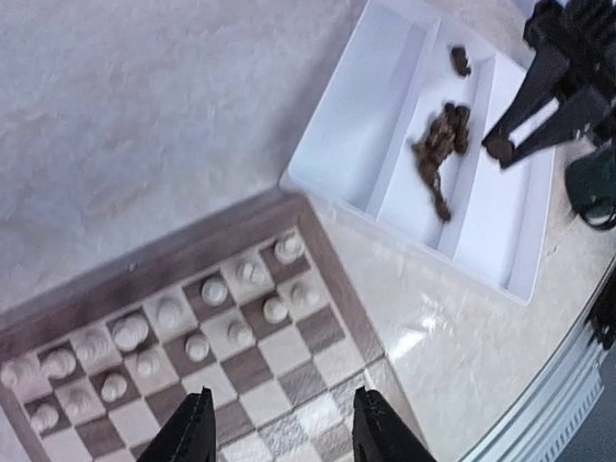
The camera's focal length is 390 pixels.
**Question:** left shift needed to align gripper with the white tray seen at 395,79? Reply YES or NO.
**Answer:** NO.

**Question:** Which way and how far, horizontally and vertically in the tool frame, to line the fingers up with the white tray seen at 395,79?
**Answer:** Right: 11.9 centimetres, then up: 5.2 centimetres.

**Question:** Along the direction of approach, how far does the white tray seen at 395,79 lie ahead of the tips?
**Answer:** 32.8 centimetres.

